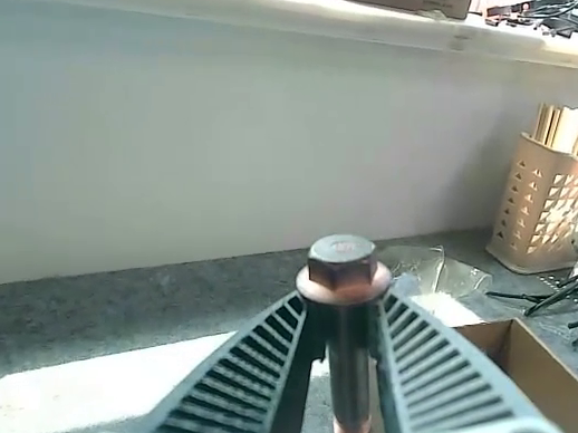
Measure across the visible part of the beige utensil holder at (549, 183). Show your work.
Real size ~ 15.4 cm
Edge pixels: (526, 272), (560, 152)
Size in pixels = sqrt((560 - 526)**2 + (272 - 152)**2) = 125 px
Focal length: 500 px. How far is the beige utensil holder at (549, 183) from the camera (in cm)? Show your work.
Distance = focal length * real size / size in pixels = 500 * 15.4 / 125 = 61.6 cm
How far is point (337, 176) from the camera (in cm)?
56.2
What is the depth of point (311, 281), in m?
0.126
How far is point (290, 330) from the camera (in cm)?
11.4
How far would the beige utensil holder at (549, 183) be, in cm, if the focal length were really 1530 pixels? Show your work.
Distance = focal length * real size / size in pixels = 1530 * 15.4 / 125 = 188.5 cm
